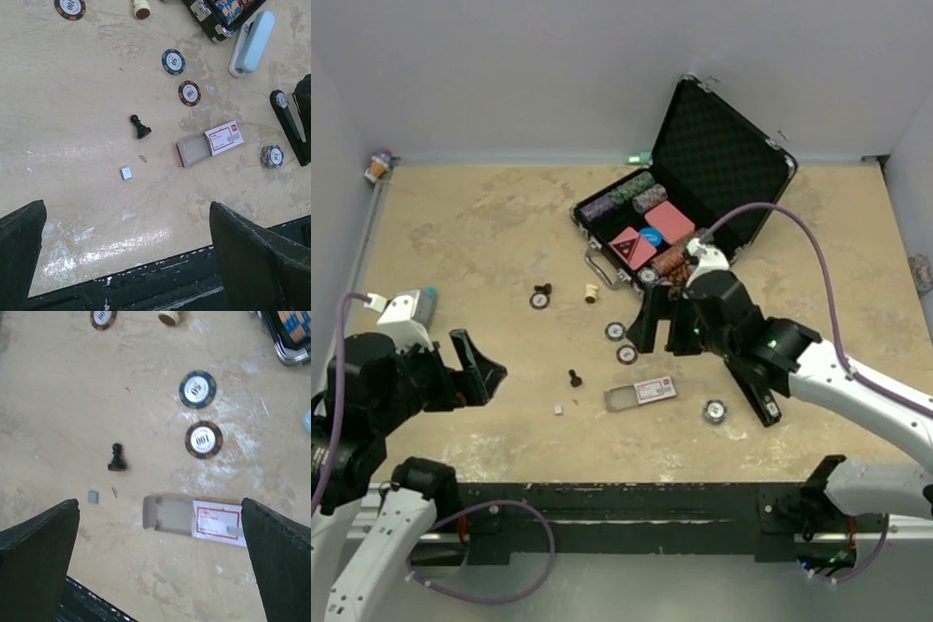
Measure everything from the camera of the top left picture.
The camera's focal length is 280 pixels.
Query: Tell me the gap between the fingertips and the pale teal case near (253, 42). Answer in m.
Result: 0.401
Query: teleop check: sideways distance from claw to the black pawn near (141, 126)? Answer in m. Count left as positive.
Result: -0.007
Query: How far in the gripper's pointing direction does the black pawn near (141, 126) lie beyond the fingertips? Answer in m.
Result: 0.205
